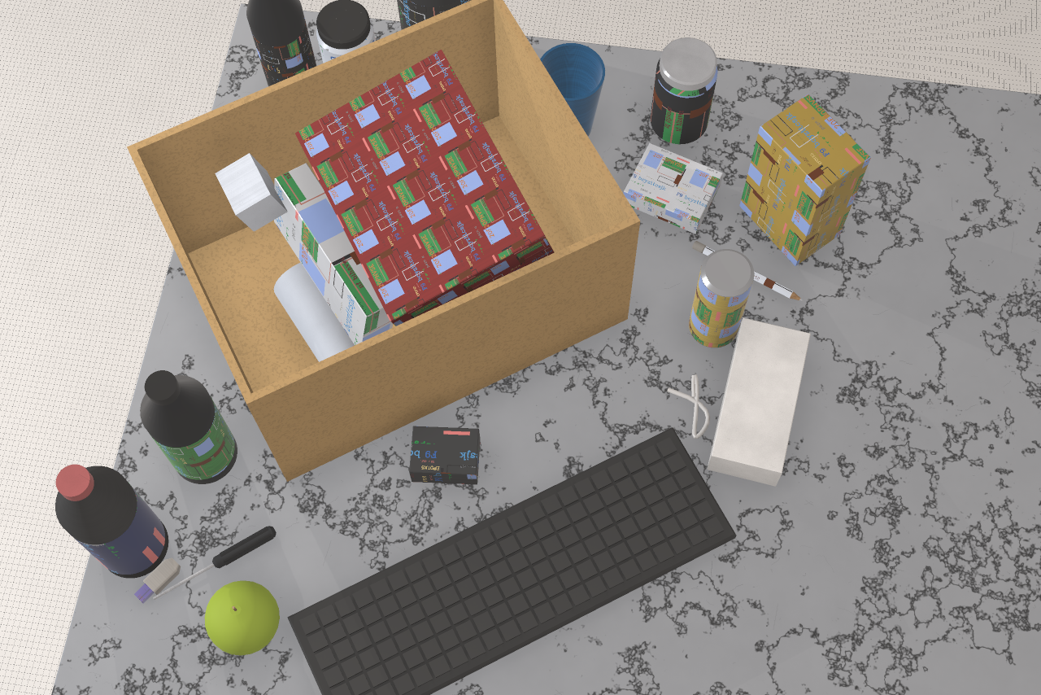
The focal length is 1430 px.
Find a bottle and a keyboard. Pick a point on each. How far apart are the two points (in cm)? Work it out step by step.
Bottle: at (188, 427), depth ~ 134.9 cm
Keyboard: at (514, 575), depth ~ 141.6 cm
Gap in the image plane ~ 34.2 cm
Depth gap = 141.6 - 134.9 = 6.7 cm
Straight-line distance = sqrt(gap in the image plane**2 + depth gap**2) = sqrt(34.2**2 + 6.7**2) = 34.9 cm
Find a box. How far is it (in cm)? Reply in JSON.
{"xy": [328, 255], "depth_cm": 139.0}
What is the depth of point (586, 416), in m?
1.497
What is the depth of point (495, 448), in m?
1.485
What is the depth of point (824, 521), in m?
1.448
